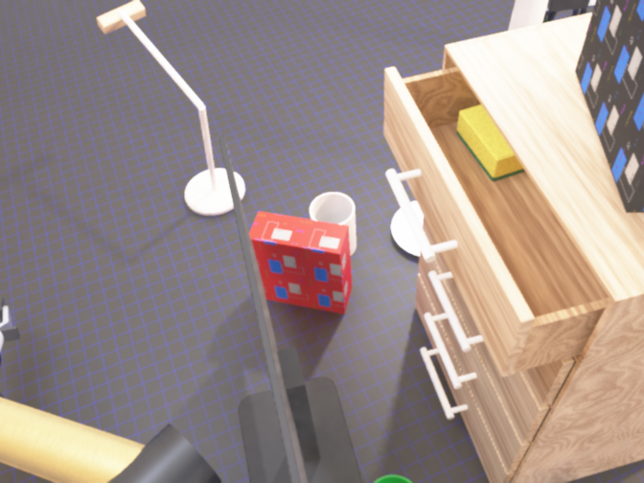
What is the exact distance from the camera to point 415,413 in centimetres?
102.5

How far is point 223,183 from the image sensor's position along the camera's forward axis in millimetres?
1358

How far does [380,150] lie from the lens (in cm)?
141.1

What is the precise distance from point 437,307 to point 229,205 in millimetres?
534

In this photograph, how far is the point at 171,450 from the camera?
71.3 centimetres

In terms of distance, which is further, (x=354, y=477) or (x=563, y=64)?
(x=354, y=477)

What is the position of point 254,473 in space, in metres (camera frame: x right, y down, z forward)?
(-0.106, 0.365, 0.972)

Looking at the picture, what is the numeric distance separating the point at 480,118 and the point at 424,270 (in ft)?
1.117

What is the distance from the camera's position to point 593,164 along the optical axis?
59.1 cm

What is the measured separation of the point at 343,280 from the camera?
1079 mm

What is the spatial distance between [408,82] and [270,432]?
0.603 metres

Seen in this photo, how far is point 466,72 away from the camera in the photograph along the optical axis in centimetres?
68.9

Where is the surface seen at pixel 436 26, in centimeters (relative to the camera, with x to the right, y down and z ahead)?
(31.3, -58.7, 169.4)

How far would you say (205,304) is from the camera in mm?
1187

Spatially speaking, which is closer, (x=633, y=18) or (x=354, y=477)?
(x=633, y=18)

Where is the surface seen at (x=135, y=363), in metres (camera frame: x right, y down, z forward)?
(-0.337, 0.221, 1.118)

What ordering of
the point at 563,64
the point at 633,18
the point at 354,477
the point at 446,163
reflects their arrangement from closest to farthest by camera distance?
the point at 633,18, the point at 446,163, the point at 563,64, the point at 354,477

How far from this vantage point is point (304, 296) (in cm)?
113.9

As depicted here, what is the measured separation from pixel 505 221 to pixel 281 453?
540 mm

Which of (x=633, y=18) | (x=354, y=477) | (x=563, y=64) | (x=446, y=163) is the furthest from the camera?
(x=354, y=477)

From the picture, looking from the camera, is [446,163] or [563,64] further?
[563,64]

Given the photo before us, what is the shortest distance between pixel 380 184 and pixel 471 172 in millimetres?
610

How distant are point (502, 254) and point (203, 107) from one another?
0.657 meters
